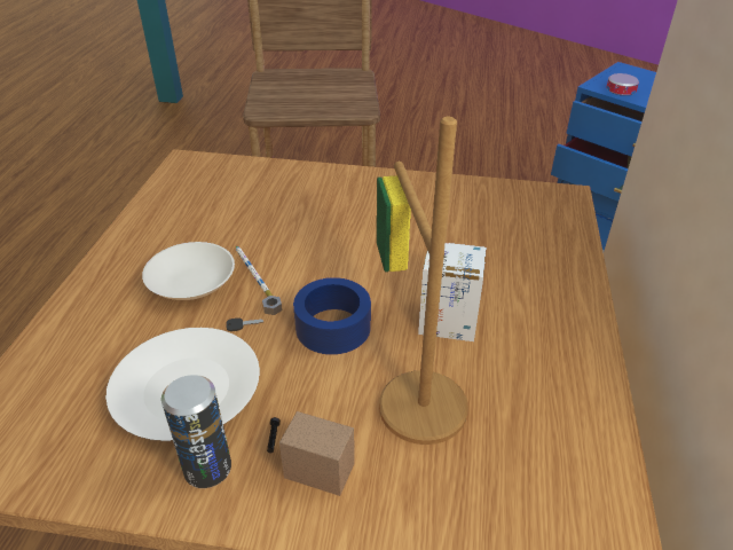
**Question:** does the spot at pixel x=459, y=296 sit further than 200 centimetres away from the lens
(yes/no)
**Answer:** No.

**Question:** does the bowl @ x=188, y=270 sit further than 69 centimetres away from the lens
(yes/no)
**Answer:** Yes.

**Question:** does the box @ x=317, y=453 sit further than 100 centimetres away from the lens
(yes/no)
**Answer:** No.

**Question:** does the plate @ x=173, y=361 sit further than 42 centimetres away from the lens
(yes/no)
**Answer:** Yes.

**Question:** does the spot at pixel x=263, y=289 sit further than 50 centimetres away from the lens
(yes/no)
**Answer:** Yes.

